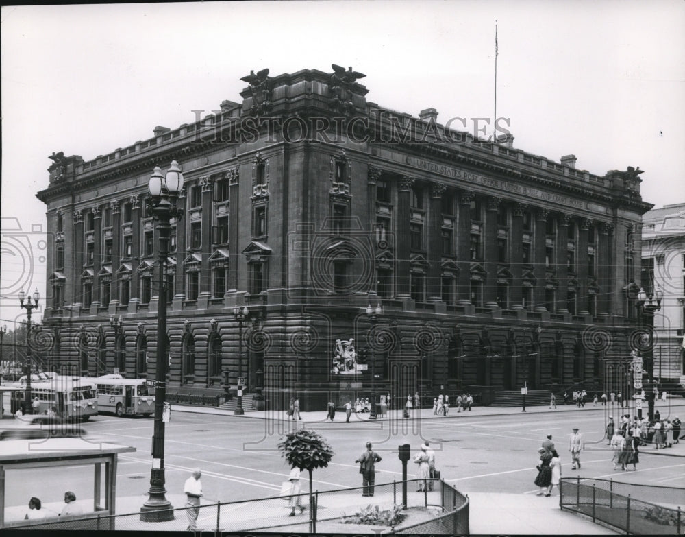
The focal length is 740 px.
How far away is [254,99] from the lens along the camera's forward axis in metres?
54.9

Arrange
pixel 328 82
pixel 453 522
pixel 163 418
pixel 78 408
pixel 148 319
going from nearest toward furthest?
pixel 453 522, pixel 163 418, pixel 78 408, pixel 328 82, pixel 148 319

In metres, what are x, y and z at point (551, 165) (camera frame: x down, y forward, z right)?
(-10.25, 74.06, 20.82)

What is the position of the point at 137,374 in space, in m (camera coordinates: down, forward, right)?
(9.65, 67.44, -18.64)

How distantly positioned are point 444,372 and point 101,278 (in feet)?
113

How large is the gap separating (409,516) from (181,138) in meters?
49.6

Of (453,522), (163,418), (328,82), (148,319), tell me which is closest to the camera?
(453,522)

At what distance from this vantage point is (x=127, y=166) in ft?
225

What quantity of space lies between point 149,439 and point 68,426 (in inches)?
300

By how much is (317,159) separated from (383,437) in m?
22.8

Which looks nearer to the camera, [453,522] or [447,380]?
[453,522]

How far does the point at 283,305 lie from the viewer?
52781 mm

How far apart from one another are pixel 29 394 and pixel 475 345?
3700 centimetres

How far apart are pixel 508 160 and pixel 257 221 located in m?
26.3

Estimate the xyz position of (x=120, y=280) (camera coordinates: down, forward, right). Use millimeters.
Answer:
(1100, 70125, -21005)

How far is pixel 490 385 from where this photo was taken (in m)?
66.3

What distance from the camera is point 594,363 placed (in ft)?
257

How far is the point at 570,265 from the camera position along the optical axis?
76875 mm

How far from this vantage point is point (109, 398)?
5003 centimetres

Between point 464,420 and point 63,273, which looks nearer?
point 464,420

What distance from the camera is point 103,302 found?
236 ft

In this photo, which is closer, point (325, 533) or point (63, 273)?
point (325, 533)

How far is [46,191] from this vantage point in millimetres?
79500
